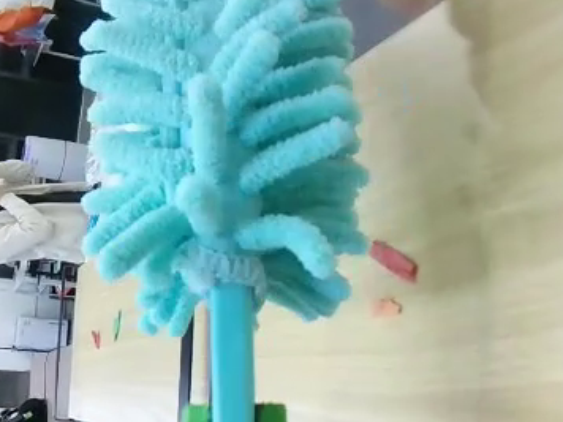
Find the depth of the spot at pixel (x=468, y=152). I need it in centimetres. Depth: 21.3cm.
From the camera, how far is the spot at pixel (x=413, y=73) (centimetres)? The spot at pixel (x=413, y=73) sits about 24.6cm away.
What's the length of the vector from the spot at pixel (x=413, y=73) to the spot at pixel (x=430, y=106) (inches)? That's roughly 0.8in.
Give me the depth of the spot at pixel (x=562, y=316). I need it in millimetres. Its depth is about 168mm.
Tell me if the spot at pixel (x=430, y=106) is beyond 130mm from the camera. Yes.
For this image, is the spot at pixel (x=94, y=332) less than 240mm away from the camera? No.
